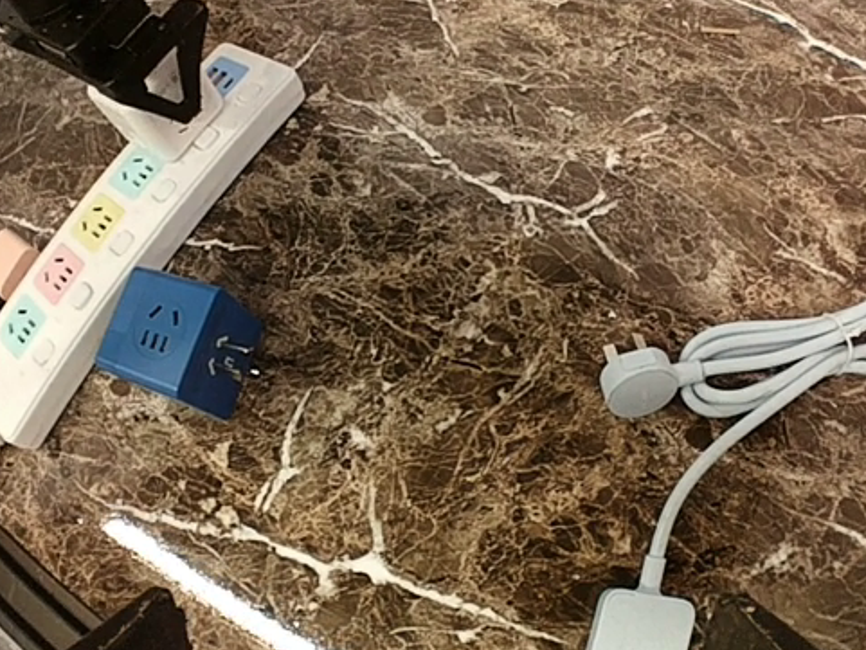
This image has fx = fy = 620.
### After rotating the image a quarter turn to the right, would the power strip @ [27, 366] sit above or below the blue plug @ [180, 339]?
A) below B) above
B

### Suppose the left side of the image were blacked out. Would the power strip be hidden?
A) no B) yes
B

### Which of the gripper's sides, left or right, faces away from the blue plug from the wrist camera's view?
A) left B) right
B

